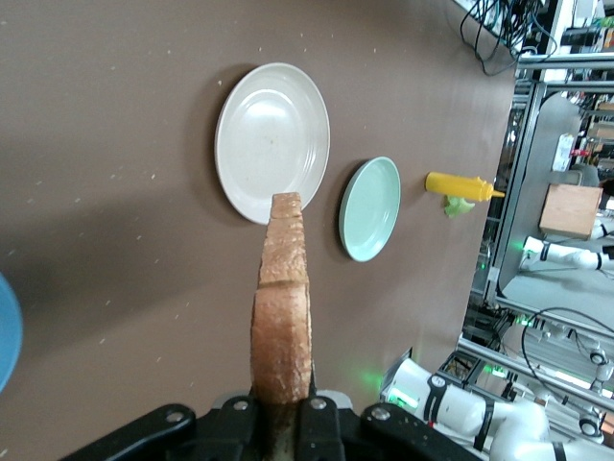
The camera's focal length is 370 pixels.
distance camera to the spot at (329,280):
27.6 inches
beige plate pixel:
(271,142)
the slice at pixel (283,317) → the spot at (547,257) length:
121.3 inches
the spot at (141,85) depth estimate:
13.8 inches
